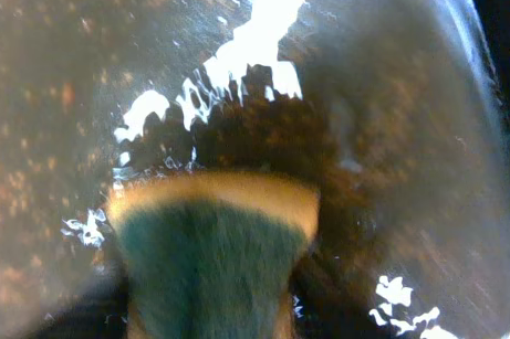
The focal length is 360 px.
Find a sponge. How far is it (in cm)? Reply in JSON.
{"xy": [215, 229], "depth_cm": 8.5}
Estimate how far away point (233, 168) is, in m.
0.099
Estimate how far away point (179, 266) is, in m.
0.086
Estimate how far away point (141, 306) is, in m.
0.086
